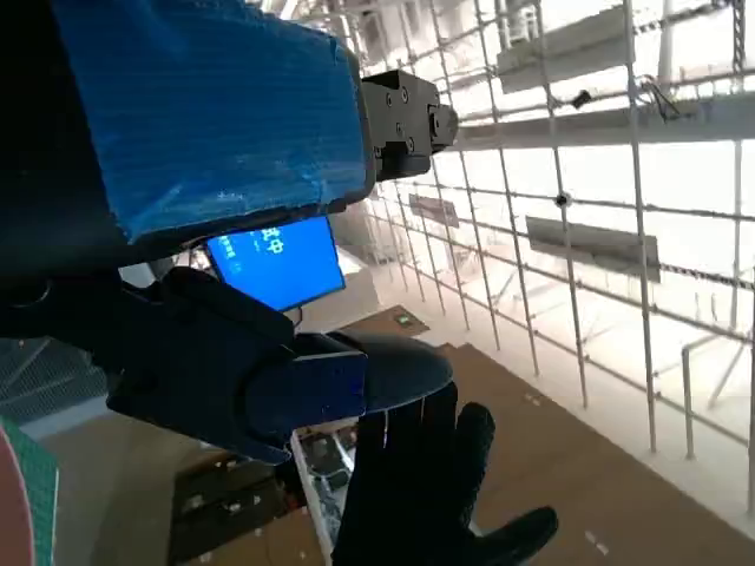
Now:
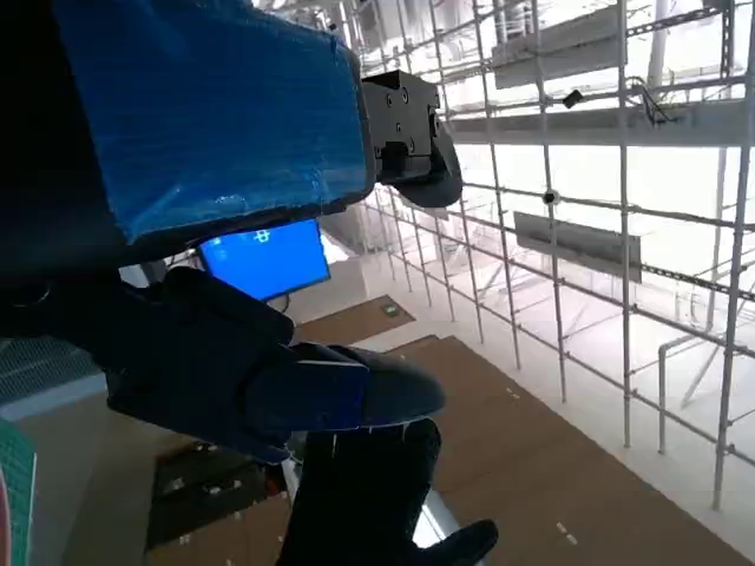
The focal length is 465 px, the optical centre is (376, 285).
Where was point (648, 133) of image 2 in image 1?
[660, 131]
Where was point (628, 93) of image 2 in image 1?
[638, 92]
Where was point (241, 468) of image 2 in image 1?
[260, 484]
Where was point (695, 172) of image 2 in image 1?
[712, 170]
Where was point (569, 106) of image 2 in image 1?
[578, 107]
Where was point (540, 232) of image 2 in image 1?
[554, 236]
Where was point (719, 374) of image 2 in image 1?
[746, 373]
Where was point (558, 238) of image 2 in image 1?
[572, 241]
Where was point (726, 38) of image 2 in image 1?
[737, 30]
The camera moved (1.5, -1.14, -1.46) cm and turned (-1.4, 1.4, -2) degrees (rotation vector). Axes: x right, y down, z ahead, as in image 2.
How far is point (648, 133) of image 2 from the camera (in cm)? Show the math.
In image 1: (660, 131)
Lens distortion: small
Corrected for the turn = (660, 131) rotated by (1.4, -1.4, 2) degrees = (652, 130)
Disparity in x = 652 - 648 = 4 px, too small to triangulate
Depth ~ 226.0 cm
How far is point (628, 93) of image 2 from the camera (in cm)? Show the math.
In image 1: (638, 92)
Lens distortion: small
Corrected for the turn = (638, 92) rotated by (1.4, -1.4, 2) degrees = (633, 90)
Disparity in x = 633 - 628 = 5 px, too small to triangulate
Depth ~ 226.8 cm
